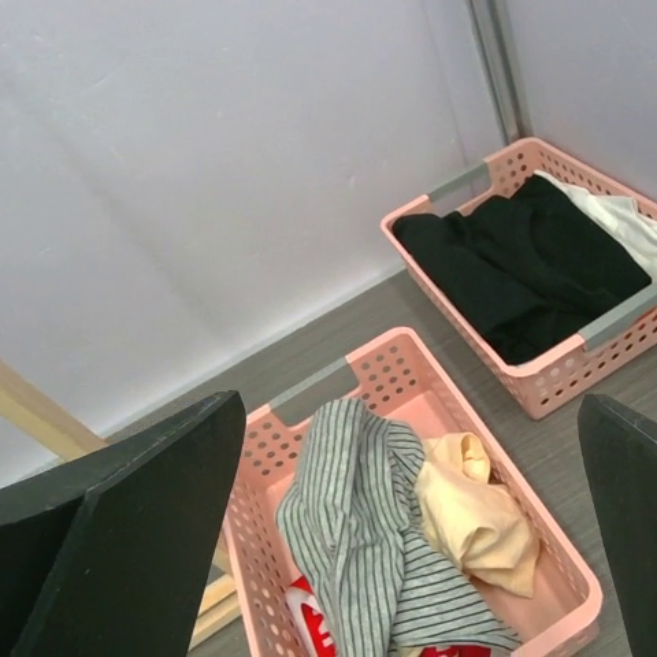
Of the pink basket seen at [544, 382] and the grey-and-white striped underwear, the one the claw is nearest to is the grey-and-white striped underwear.
